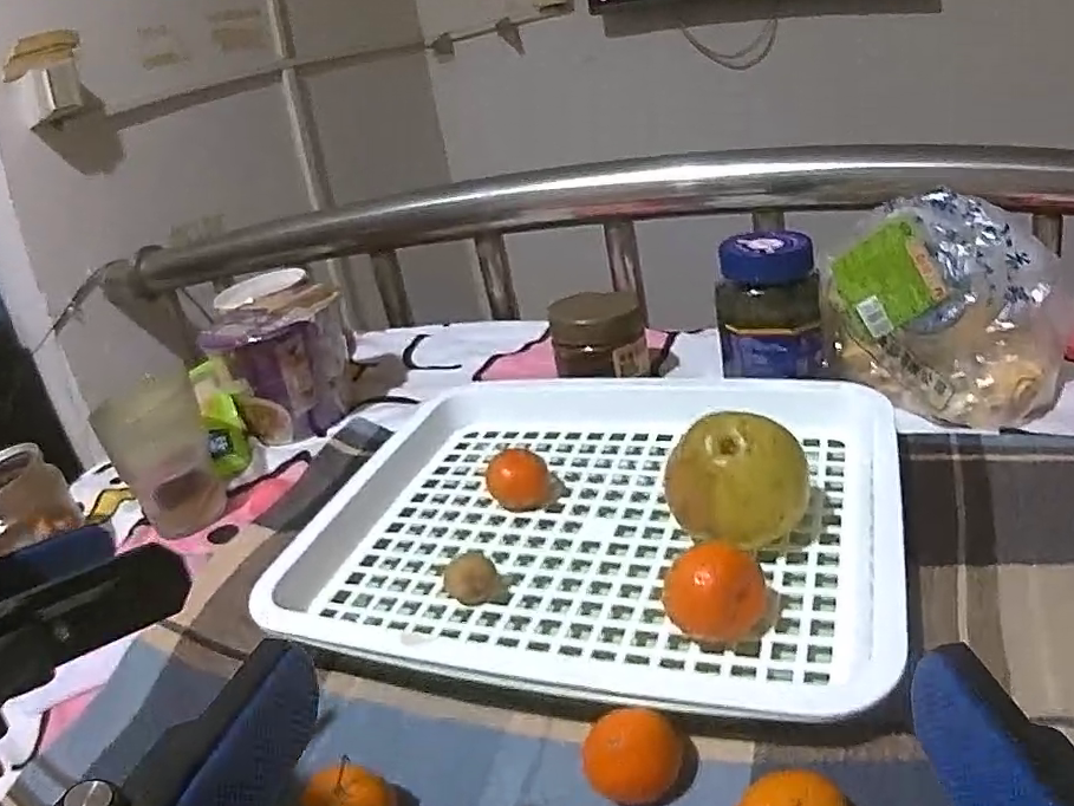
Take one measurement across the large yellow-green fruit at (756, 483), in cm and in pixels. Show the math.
Real span ≈ 7.1 cm
Edge pixels: (666, 465), (811, 495)
Span in the image = sqrt((811 - 666)^2 + (495 - 465)^2) = 148 px
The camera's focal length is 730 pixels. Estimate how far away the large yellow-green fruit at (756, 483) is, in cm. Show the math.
Depth = focal length * real span / span in the image = 730 * 7.1 / 148 = 35.0 cm
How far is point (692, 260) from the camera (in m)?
1.732
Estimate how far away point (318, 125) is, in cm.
136.0
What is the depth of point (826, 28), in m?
1.378
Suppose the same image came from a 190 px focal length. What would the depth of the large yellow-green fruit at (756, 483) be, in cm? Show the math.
Depth = focal length * real span / span in the image = 190 * 7.1 / 148 = 9.1 cm
